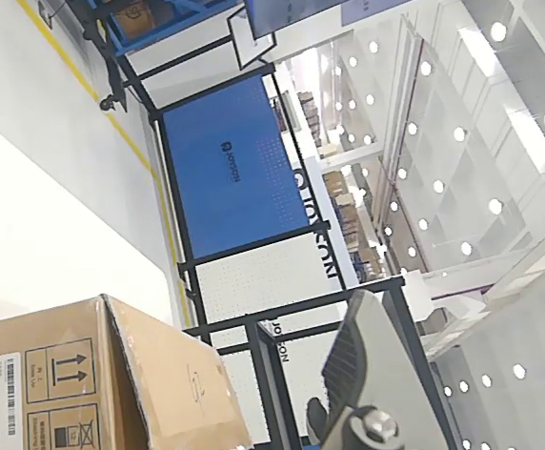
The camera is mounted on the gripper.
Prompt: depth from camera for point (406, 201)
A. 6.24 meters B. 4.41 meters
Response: A. 6.24 meters

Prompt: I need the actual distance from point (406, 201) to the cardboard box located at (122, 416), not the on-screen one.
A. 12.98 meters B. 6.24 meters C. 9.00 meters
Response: B. 6.24 meters

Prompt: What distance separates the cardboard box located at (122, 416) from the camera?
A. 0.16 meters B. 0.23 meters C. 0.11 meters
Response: B. 0.23 meters

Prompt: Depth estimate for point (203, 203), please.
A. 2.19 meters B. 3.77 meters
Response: B. 3.77 meters

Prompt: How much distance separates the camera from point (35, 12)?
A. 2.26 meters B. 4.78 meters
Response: A. 2.26 meters

